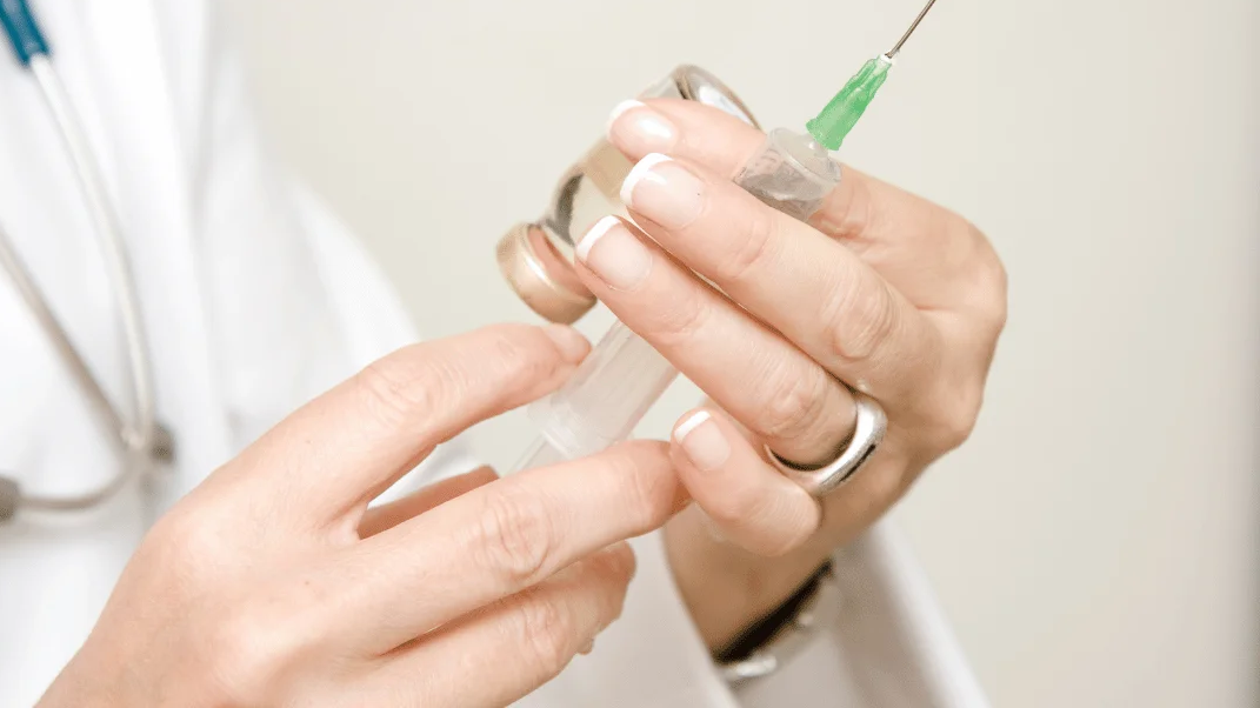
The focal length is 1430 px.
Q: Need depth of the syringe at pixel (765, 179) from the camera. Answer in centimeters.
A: 23.7 centimeters
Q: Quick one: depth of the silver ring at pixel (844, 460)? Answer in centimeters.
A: 25.0 centimeters
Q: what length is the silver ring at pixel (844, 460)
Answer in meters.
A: 0.019 meters
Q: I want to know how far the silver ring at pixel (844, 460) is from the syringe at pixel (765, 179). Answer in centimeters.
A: 5.3 centimeters
